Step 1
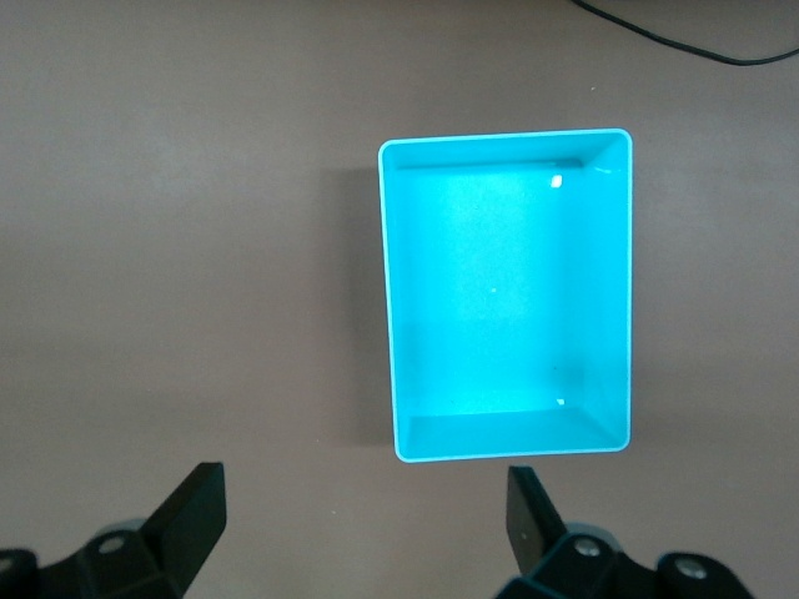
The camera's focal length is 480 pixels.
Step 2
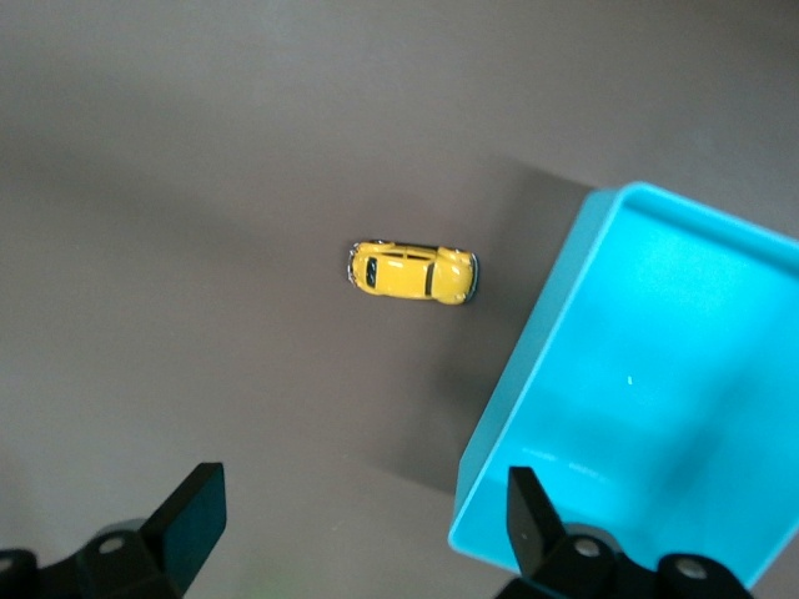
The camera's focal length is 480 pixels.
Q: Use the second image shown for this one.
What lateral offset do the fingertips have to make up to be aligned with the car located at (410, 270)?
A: Right by 2.0cm
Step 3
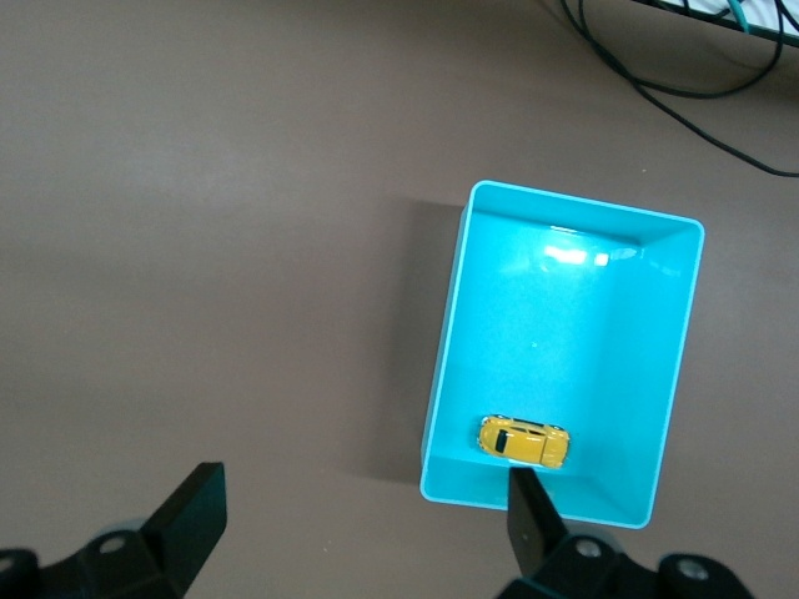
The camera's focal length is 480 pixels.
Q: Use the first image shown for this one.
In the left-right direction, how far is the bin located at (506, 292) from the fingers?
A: Right by 13.6cm
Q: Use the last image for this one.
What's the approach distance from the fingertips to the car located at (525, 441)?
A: 37.1cm
